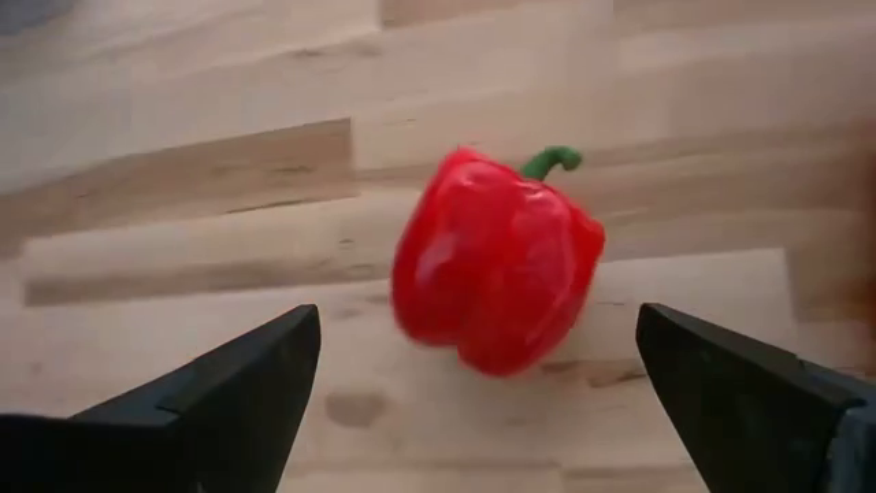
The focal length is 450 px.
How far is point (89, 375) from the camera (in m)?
0.264
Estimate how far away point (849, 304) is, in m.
0.186
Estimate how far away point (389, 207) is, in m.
0.232
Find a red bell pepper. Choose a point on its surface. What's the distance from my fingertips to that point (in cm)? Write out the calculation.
Where the fingertips would meet: at (488, 323), depth ≈ 10.9 cm
Red bell pepper: at (494, 260), depth ≈ 16.1 cm
Ahead = object depth − fingertip depth = 16.1 − 10.9 = 5.2 cm
Right of the fingertips ≈ 0.7 cm
Down from the fingertips ≈ -1.4 cm
Straight-line distance = √(ahead² + right² + down²) = √(5.2² + 0.7² + (-1.4)²) = 5.4 cm
